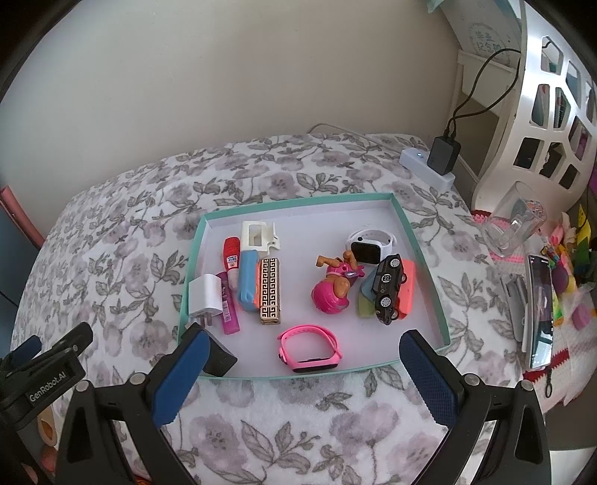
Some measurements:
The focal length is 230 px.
closer to camera: the black adapter located at (442, 160) or the white smartwatch located at (368, 246)?
the white smartwatch
What distance separates the shallow teal-rimmed tray located at (299, 201) from the camera (inches)?
~12.5 in
quick q: the pink wristband located at (310, 353) under 22 in from the cam? True or false?
true
I want to know how far the black toy car located at (390, 287) is from the camera. (in inches)
~8.2 in
Tell me which of the cream clip located at (256, 235) and the white charger plug located at (205, 300) sits nearer to the lens.
the white charger plug
What depth does the camera see the black block located at (220, 358) at (inches)?
~7.8 in
i need the depth for the red glue stick located at (232, 257)
(in inches)
~11.0 in
From the camera's point of view, is the spot at pixel (266, 174) or the gold-and-black patterned case located at (269, 295) farther away?
the spot at pixel (266, 174)
